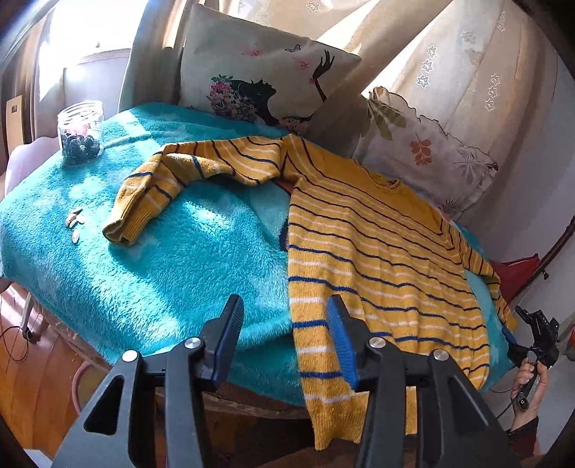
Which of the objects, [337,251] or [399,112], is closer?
[337,251]

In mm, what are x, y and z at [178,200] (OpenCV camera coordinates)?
(-127, -48, 235)

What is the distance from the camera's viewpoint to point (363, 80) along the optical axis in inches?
15.75

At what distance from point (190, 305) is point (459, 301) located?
1.381 feet

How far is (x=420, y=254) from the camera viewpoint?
339 mm

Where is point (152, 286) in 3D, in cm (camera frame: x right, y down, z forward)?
(-11.4, 3.8, 16.2)

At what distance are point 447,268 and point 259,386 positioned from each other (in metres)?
0.400

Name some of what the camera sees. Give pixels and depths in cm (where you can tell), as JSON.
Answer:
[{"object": "small yellow sweater", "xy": [377, 252], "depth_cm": 29.6}, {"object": "curtain", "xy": [485, 47]}, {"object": "glass jar", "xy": [81, 128]}, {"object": "wooden floor", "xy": [32, 378]}, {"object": "teal fleece blanket", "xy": [173, 259], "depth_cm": 18.7}]

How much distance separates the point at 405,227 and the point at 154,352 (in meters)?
0.433

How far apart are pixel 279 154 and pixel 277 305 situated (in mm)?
229

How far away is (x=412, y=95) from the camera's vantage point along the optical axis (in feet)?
1.345

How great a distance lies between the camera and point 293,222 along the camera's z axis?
0.263 metres

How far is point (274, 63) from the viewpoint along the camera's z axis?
12.92 inches

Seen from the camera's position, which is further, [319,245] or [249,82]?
[249,82]

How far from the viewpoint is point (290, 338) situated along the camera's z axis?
169 millimetres

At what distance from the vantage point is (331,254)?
23.1 cm

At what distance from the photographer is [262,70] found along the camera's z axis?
341 mm

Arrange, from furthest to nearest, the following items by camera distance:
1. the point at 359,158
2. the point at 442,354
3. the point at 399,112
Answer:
the point at 359,158
the point at 399,112
the point at 442,354
